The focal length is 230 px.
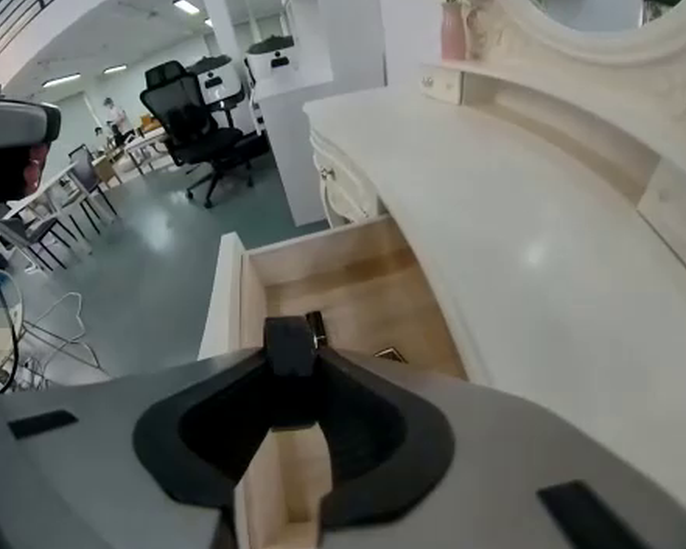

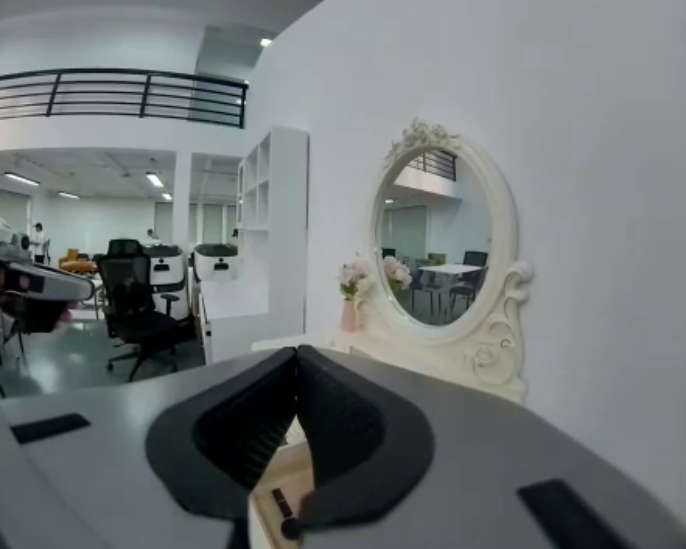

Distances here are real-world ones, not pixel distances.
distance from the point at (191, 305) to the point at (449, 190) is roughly 2.664 m
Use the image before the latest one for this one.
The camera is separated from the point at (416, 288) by 0.330 m.
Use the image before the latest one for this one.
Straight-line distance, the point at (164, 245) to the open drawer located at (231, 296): 1.764 m.
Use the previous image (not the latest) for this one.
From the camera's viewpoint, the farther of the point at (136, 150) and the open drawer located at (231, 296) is the point at (136, 150).
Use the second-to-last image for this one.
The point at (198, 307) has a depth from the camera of 1.147 m.
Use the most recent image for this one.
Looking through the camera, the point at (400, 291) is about 0.895 m away.
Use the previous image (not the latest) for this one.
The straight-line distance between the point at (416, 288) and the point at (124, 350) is 1.521 m.
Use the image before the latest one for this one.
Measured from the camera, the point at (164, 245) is 1.476 m away.
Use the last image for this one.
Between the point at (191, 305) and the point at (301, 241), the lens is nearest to the point at (301, 241).
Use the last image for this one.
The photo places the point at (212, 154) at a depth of 2.737 m.
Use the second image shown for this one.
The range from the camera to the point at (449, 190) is 0.680 m.
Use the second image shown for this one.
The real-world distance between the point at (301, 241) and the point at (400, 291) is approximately 0.753 m.
